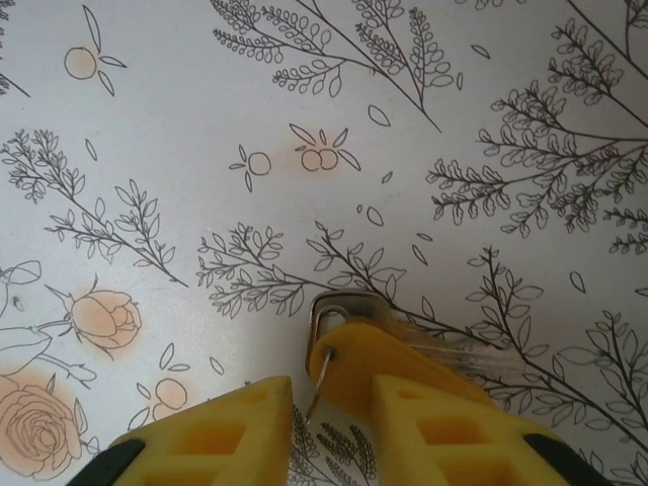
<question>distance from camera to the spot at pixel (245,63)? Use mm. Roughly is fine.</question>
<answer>95</answer>
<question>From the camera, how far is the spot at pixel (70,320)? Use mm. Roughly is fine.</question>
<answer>104</answer>
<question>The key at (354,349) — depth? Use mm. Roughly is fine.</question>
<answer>90</answer>
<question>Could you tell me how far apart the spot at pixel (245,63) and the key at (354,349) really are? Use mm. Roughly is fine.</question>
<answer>73</answer>
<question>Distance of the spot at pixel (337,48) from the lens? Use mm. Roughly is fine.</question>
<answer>93</answer>
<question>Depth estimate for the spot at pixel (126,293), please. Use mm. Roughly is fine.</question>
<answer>102</answer>
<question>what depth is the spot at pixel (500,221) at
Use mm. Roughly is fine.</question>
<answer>93</answer>
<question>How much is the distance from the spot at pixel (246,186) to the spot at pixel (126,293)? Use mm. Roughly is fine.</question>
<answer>42</answer>
